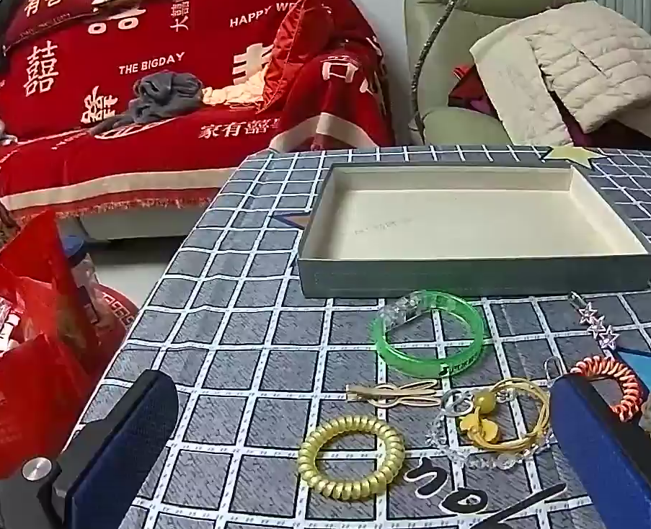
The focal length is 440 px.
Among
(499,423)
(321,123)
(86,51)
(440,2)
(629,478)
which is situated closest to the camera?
(629,478)

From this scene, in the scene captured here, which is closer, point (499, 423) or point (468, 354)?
point (499, 423)

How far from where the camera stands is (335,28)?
5.096 feet

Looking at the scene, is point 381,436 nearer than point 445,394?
Yes

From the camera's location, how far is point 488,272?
31.1 centimetres

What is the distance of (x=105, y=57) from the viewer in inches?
63.42

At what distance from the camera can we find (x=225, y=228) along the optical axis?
454 mm

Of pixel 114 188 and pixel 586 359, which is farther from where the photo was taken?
pixel 114 188

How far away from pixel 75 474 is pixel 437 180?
0.48m

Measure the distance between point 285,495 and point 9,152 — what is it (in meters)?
1.82

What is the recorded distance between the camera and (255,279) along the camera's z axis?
0.38 metres

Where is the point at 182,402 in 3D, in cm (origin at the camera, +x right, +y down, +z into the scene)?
(-9.1, 8.8, 26.4)

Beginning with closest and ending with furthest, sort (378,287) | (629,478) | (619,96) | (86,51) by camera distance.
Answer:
1. (629,478)
2. (378,287)
3. (619,96)
4. (86,51)

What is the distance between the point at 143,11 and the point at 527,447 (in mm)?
1991

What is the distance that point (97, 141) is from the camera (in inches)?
50.34

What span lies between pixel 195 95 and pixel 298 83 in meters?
0.58

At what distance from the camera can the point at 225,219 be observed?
1.541ft

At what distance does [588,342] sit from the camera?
10.54 inches

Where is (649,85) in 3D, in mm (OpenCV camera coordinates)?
(643, -356, 662)

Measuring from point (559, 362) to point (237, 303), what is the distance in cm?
24.4

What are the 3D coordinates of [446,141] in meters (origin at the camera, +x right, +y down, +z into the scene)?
(0.252, -0.257, 0.883)

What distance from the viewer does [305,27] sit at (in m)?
1.17

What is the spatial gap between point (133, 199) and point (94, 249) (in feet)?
1.60
